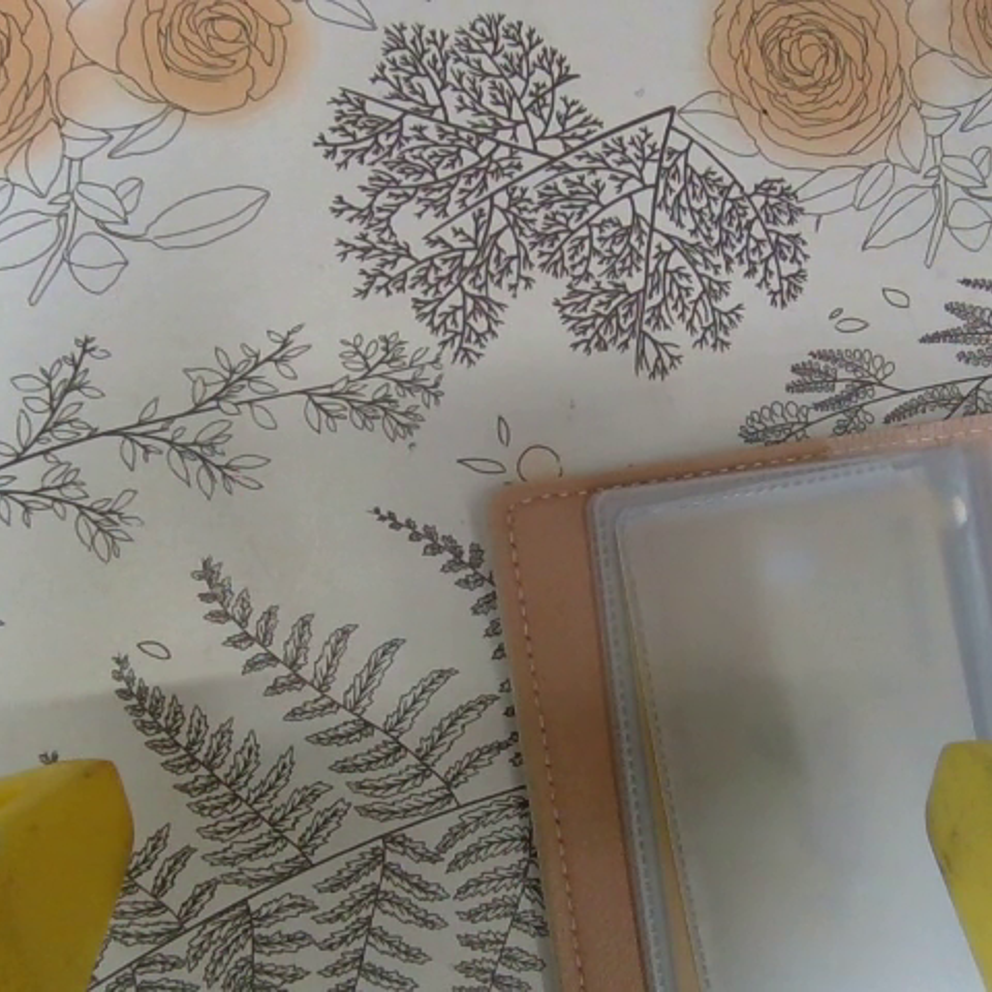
Q: How far away does the wallet near 755,639 sit from the point where this was shot? Give it in millimeters.
A: 130
Q: side-to-side offset of the wallet near 755,639 from fingertips
Give it in millimeters. Positive means right.
A: 37
